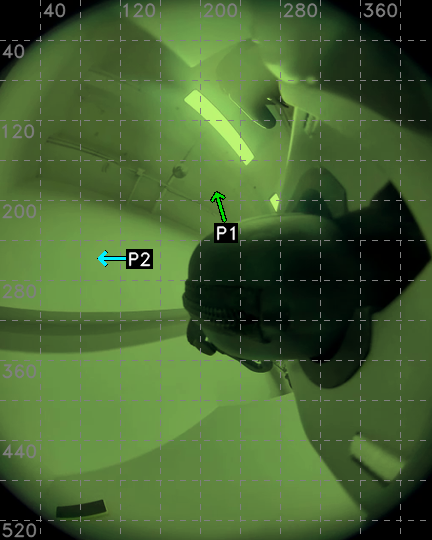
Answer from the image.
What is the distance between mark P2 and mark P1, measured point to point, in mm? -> 1972
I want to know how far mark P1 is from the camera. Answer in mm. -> 2003
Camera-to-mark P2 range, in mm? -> 659
